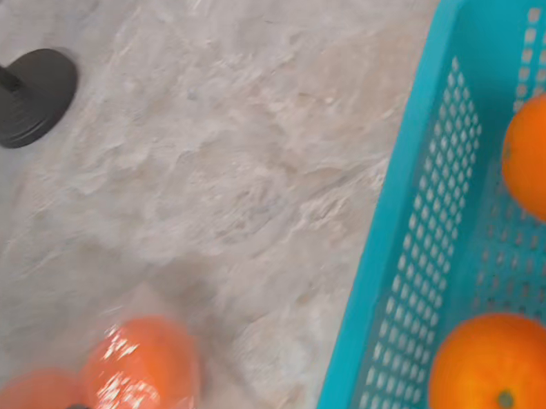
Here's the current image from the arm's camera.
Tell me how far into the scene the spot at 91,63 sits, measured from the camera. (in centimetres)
55.1cm.

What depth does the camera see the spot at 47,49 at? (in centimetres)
It's roughly 56.3cm from the lens.

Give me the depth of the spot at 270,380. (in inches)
About 13.3in.

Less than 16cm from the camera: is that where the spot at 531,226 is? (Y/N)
N

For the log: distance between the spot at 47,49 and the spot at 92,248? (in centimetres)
Somewhere around 25.8cm.

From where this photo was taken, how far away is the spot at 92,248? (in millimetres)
Close to 445mm.

